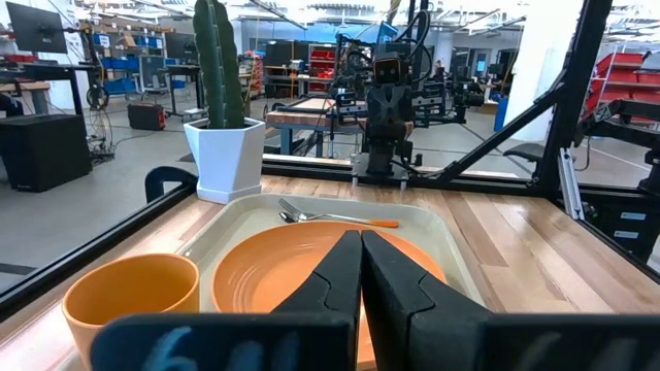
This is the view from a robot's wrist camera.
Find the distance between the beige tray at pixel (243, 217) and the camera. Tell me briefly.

It's about 558 millimeters away.

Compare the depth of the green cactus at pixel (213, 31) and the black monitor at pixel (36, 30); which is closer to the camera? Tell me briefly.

It looks like the green cactus is nearer.

